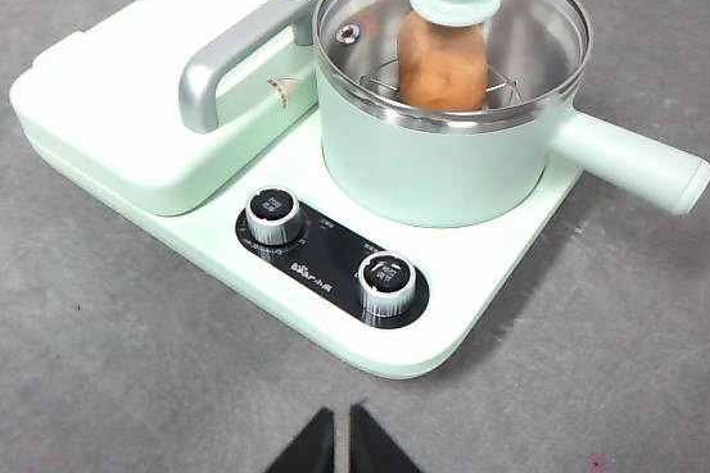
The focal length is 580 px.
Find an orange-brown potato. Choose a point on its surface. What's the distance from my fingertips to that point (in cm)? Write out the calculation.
Where the fingertips would meet: at (343, 426), depth ≈ 12.3 cm
Orange-brown potato: at (444, 64), depth ≈ 33.1 cm
Ahead = object depth - fingertip depth = 33.1 - 12.3 = 20.8 cm
Right of the fingertips ≈ 5.9 cm
Down from the fingertips ≈ -15.7 cm
Straight-line distance = √(ahead² + right² + down²) = √(20.8² + 5.9² + (-15.7)²) = 26.7 cm
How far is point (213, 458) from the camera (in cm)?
34.3
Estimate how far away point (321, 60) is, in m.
0.325
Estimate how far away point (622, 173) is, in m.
0.317
